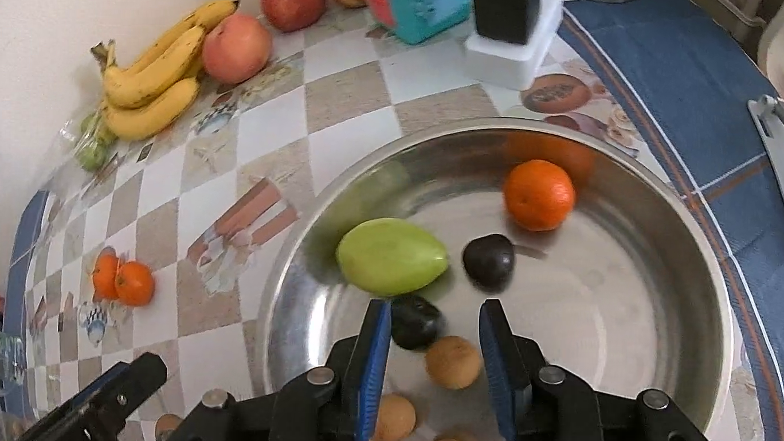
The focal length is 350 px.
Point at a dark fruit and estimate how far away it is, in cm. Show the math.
Position in the image: (489, 259)
Edge pixels: (462, 262), (514, 262)
Size in the image = 514 - 462 = 52 px
Actual size ≈ 2.6 cm
Distance = focal length * actual size / size in the image = 350 * 2.6 / 52 = 17.5 cm
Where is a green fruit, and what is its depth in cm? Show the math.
Position in the image: (383, 256)
Edge pixels: (339, 266), (444, 245)
Size in the image = sqrt((444 - 339)^2 + (266 - 245)^2) = 107 px
Actual size ≈ 5.2 cm
Distance = focal length * actual size / size in the image = 350 * 5.2 / 107 = 17.0 cm
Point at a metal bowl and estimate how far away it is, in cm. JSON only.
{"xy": [619, 295], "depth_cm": 16.5}
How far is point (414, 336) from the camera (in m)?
0.160
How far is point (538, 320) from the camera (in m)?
0.170
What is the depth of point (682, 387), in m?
0.128
